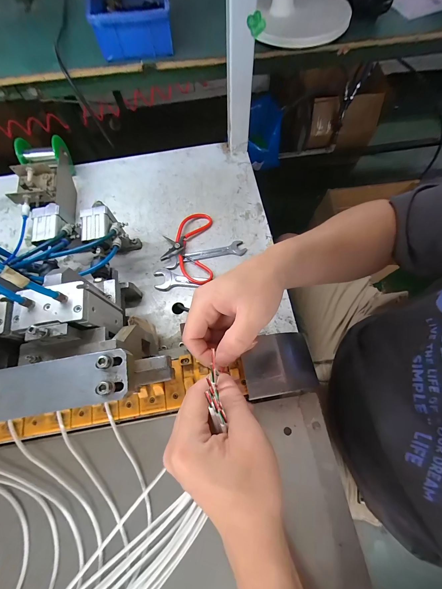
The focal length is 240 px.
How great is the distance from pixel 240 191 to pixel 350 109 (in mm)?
1360

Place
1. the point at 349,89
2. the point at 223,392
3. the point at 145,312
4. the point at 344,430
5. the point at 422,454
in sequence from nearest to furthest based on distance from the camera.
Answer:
the point at 223,392
the point at 422,454
the point at 344,430
the point at 145,312
the point at 349,89

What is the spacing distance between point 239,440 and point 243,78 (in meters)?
0.56

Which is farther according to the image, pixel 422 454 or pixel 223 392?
pixel 422 454

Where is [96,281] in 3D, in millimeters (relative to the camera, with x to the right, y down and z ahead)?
(-183, -19, 355)

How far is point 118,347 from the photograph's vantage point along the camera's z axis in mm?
204

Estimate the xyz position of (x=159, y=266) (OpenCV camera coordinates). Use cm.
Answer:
(-11.8, -5.2, 46.4)

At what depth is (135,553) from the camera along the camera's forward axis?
211 millimetres

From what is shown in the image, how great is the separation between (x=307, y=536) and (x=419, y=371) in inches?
7.73

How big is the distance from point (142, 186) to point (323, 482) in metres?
0.60

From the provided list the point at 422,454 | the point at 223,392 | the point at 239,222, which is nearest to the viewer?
the point at 223,392

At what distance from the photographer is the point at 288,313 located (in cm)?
42.4

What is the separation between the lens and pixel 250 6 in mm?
348

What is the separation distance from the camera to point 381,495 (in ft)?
1.04

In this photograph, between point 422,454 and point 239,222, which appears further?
point 239,222

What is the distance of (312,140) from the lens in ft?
4.66

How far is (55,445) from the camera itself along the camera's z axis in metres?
0.26

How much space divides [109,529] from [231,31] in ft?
2.11

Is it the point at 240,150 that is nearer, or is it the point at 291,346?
the point at 291,346

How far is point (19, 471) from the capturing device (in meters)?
0.25

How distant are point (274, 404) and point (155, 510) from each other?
15.5cm

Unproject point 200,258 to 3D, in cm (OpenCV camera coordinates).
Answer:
(-3.9, -6.7, 46.3)

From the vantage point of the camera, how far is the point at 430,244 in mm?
263
